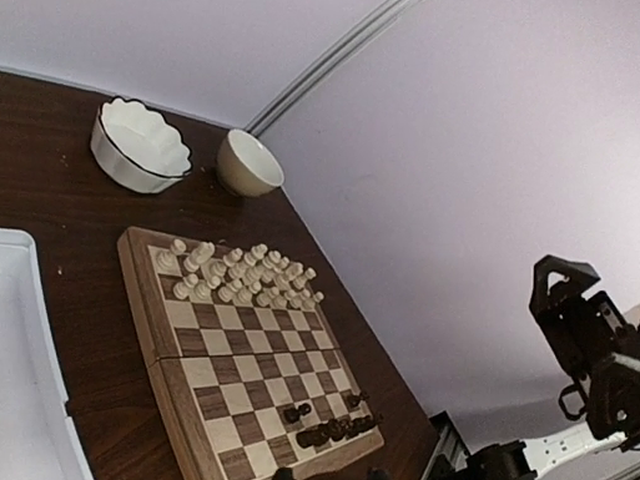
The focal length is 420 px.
> Camera-to-point at [147, 279] range? Roughly is fine.
The distance between the camera and the point at [147, 279] comes out to 14in.
> Can you tell if the point at [171, 227] is closer to the camera than the point at [473, 89]?
yes
> In this picture, how far from the camera is the point at [176, 45]? Roughly is fine.
The z-distance from the camera to the point at [176, 45] is 23in.
> Give me the depth of the point at [414, 430]. Roughly is fine.
The point at [414, 430] appears at a camera distance of 25in.
> ok so the point at [483, 136] and the point at [18, 148], which one is further away from the camera in this shot
Comparing the point at [483, 136] with the point at [18, 148], the object at greater depth is the point at [483, 136].
> Measure the point at [147, 279] to the point at [171, 227], straight line. Roughly is fine.
Taking depth into account, the point at [147, 279] and the point at [171, 227] are 5in apart.
